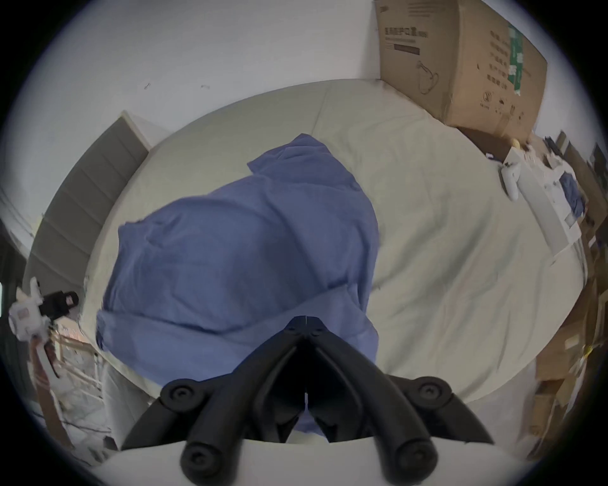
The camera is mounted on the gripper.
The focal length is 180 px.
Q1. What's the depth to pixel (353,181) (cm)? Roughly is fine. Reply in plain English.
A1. The distance from the camera to pixel (353,181) is 27 centimeters.

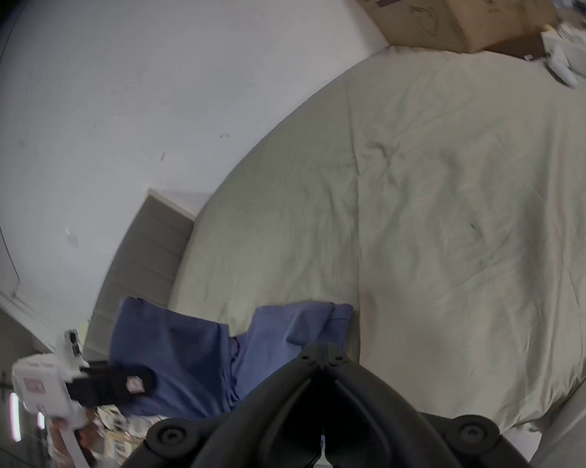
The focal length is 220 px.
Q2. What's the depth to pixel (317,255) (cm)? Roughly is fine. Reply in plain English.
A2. The distance from the camera to pixel (317,255) is 31 centimeters.

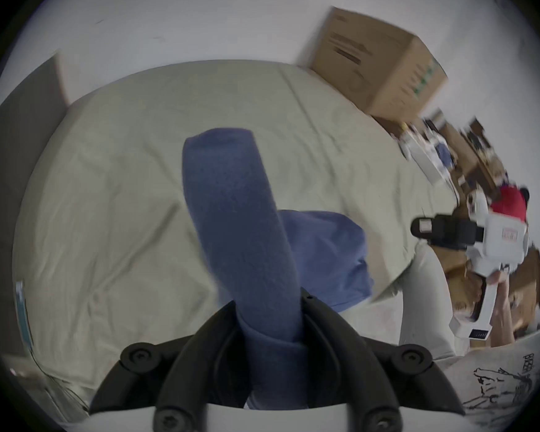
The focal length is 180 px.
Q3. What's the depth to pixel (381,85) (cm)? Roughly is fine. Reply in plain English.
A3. The distance from the camera to pixel (381,85) is 52 centimeters.

